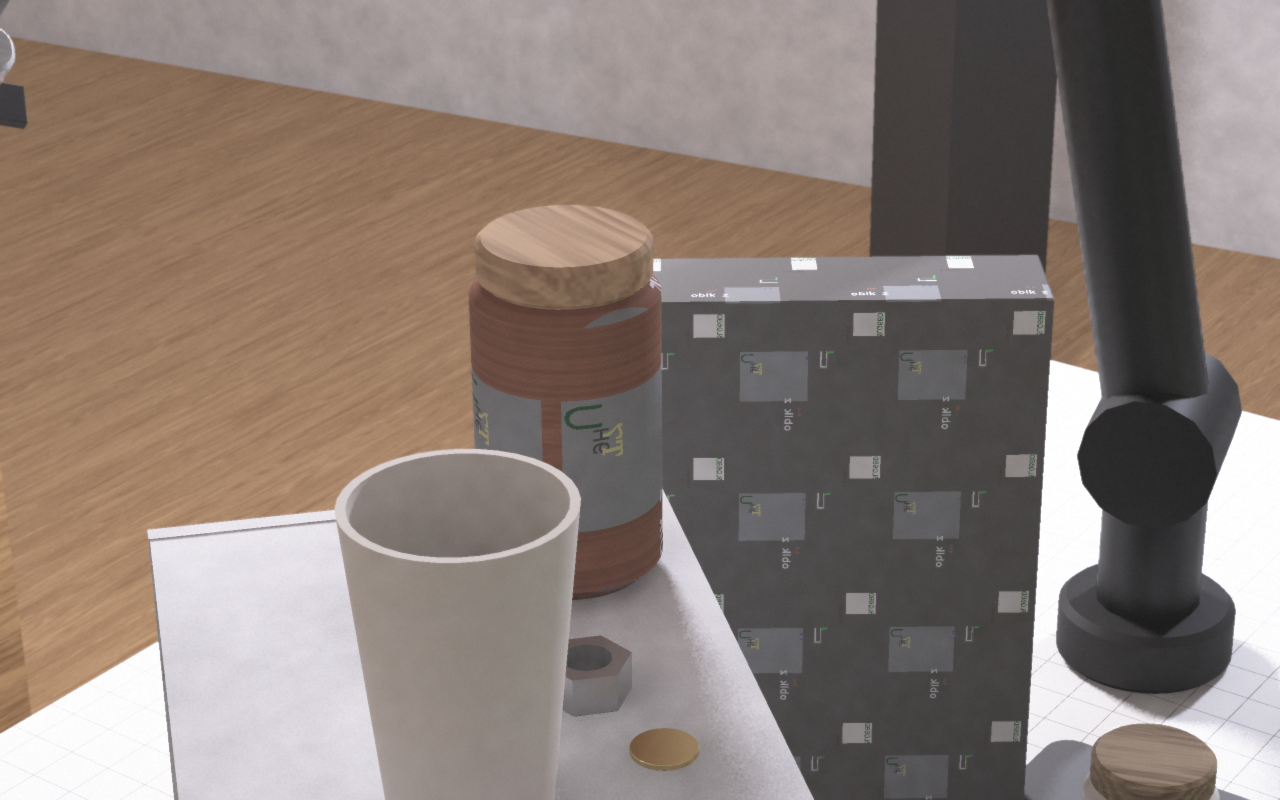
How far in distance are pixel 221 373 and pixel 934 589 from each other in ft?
8.76

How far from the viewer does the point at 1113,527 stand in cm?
146.2

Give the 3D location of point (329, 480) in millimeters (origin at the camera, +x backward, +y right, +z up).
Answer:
(-3548, -404, -105)

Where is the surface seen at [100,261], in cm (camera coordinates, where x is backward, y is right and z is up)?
(-422.9, -83.7, 21.5)

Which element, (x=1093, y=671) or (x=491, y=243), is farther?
(x=1093, y=671)

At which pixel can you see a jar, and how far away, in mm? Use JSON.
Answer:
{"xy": [576, 373], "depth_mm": 896}

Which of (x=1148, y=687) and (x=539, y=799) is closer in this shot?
(x=539, y=799)

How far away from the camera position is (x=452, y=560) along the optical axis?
741 millimetres

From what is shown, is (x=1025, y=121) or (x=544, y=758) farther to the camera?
(x=1025, y=121)

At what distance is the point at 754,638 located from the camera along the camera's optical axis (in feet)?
4.25

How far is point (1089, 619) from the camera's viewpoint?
1.48m

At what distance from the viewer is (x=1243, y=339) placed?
3.92 meters

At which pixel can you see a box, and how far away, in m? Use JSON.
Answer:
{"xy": [869, 502], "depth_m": 1.265}

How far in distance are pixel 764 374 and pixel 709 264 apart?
0.202 ft

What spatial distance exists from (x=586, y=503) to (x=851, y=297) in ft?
1.11

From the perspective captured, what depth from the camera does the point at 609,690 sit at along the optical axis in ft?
2.85

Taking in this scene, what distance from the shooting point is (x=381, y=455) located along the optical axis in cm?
361.2

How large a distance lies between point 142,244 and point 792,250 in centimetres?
102.1

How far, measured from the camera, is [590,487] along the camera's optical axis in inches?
36.02
